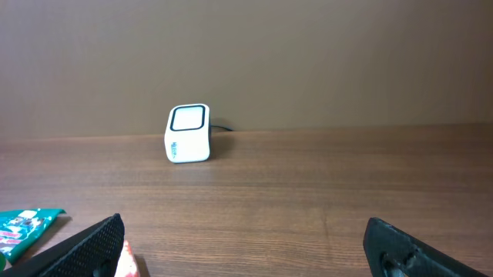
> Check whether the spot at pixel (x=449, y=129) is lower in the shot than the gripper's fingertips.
No.
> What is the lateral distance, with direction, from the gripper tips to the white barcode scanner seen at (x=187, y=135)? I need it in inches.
Left: 4.6 in.
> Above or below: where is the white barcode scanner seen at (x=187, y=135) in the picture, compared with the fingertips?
Above.
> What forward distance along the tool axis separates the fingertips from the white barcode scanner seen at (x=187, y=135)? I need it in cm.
Approx. 38.6 cm.
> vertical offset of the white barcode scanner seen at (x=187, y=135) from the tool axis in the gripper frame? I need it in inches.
Down: 5.2 in.
